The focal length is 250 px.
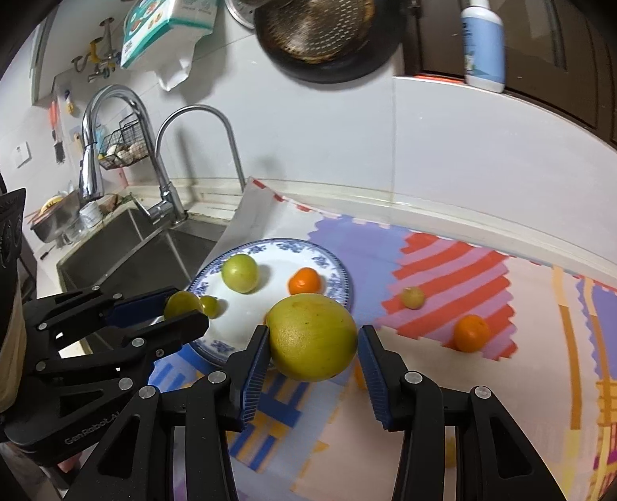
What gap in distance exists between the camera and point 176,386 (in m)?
0.212

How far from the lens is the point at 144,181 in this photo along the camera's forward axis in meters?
0.758

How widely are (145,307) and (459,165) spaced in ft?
1.300

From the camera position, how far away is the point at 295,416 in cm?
18.6

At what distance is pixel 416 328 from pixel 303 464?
18.5 centimetres

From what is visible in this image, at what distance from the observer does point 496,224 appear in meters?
0.301

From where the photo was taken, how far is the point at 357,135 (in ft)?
1.126

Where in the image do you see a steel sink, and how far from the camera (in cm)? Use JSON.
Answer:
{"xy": [124, 246], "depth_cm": 53.4}

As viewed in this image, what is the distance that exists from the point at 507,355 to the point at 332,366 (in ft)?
0.772

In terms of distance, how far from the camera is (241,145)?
1.497ft

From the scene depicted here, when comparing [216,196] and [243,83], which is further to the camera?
[216,196]

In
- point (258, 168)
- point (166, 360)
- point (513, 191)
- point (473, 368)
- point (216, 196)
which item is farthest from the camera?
point (216, 196)

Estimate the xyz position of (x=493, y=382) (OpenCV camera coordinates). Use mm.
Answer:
(191, 133, 170)

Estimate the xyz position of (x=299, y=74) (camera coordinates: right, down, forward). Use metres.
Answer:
(-0.016, -0.268, 0.301)

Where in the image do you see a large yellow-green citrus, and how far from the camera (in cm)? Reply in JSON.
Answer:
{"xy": [313, 337], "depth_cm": 10.6}

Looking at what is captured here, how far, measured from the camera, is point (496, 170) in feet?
0.854

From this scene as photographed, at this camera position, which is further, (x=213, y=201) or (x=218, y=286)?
(x=213, y=201)

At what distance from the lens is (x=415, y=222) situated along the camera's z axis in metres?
0.366

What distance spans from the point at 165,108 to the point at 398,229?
633 mm

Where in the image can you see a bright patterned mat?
(509, 389)
